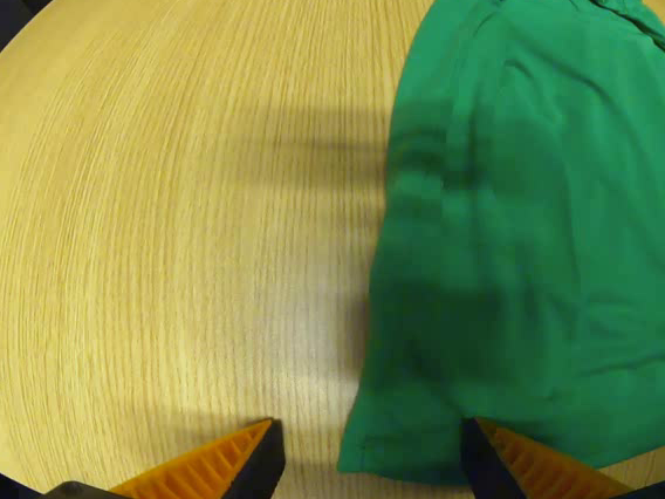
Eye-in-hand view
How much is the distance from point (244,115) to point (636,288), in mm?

~242 millimeters

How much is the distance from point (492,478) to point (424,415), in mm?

~49 millimeters

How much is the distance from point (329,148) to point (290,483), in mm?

~184 millimeters

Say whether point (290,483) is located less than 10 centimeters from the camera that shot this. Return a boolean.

false

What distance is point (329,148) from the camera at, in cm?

~18.1 centimeters

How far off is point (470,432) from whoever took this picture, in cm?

~13.3 centimeters

